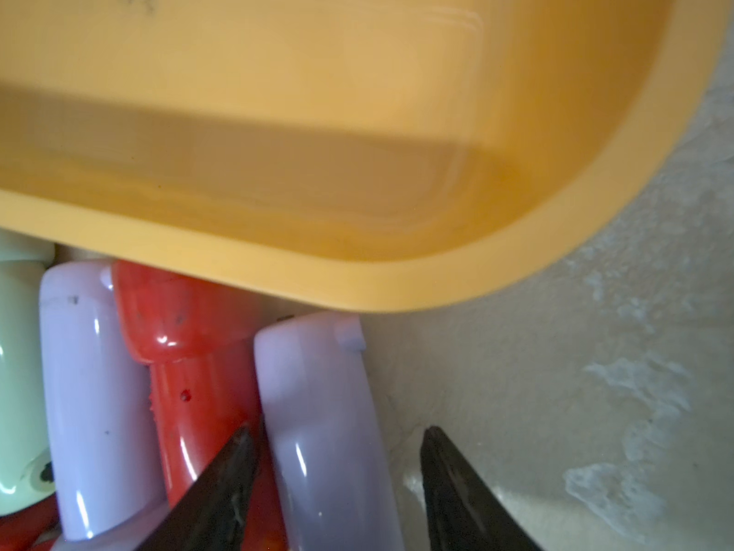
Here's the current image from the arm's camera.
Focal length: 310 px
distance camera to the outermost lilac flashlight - 10 cm.
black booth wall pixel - Not visible.
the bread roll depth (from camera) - Not in this picture.
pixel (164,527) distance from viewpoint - 6 cm.
